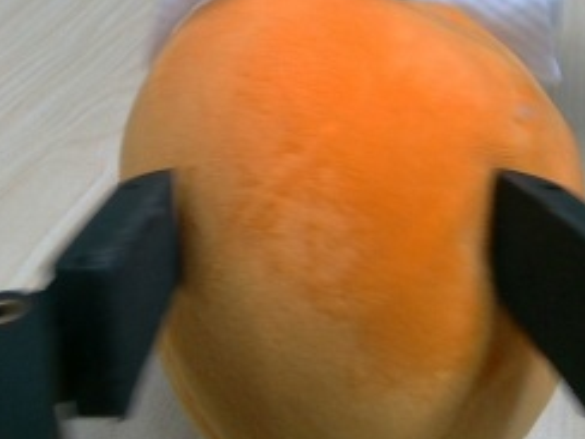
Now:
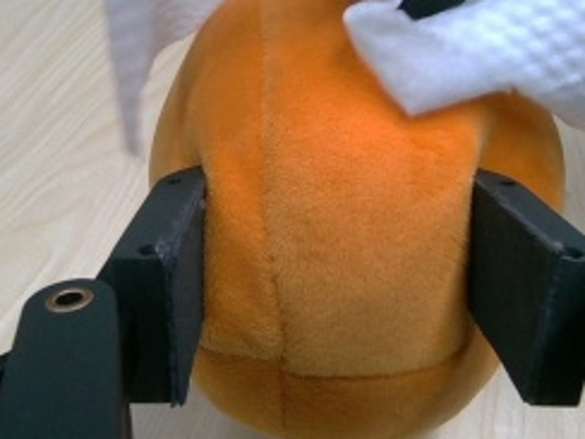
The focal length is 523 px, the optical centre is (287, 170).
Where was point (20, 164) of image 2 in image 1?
[72, 83]
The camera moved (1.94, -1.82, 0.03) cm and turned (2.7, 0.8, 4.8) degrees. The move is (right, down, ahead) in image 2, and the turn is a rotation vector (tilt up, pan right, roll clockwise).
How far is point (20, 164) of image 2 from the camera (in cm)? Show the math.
Same point in image 1: (72, 83)
Lens distortion: small
Corrected for the turn = (72, 83) rotated by (-2.7, -0.8, -4.8) degrees = (59, 126)
Parallax in x = 59 - 20 = 39 px
Pixels from centre = 59 - 287 = -228 px
Depth = (focal length * move right - pixels from centre * move ahead) / parallax = (523 * 1.94 - (-228) * 0.03) / 39 = (1014.62 - (-6.84)) / 39 = 1021.46 / 39 = 26.2 cm
